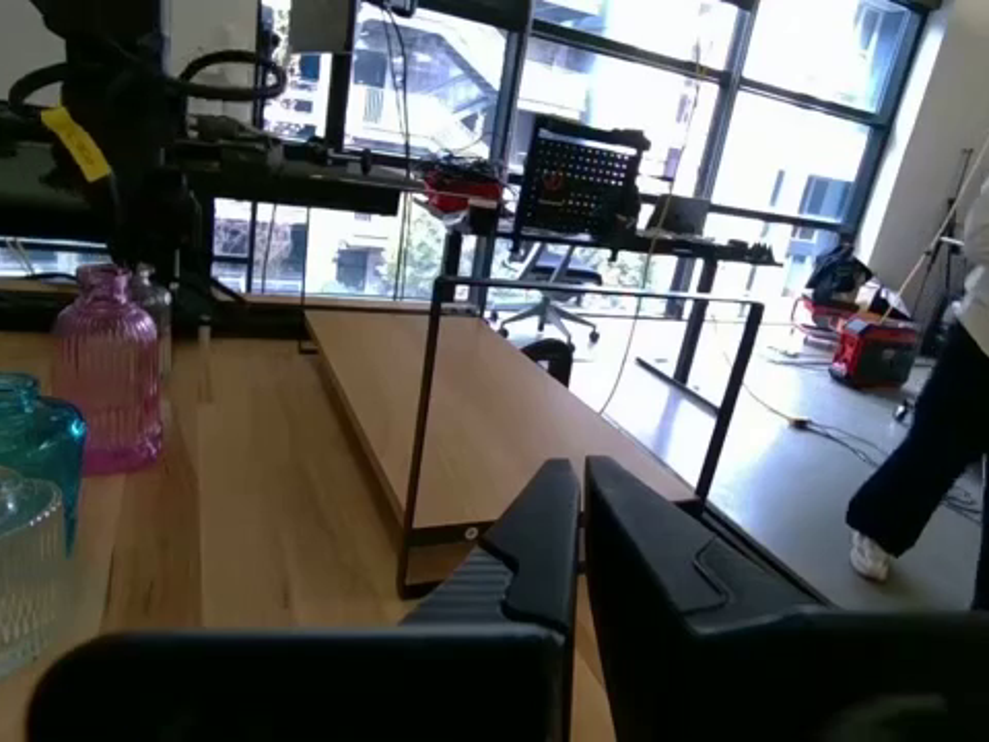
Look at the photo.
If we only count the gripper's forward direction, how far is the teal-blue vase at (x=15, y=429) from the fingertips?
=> 18.4cm
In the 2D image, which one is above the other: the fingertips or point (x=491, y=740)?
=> the fingertips
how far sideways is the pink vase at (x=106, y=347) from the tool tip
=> 26.5cm left
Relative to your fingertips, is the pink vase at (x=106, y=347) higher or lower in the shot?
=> higher
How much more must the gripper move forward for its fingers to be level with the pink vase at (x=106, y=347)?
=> 29.5cm
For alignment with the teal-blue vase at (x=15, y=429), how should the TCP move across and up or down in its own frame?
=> 24.4cm left; 7.8cm down
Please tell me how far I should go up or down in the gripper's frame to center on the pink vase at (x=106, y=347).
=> 7.5cm down
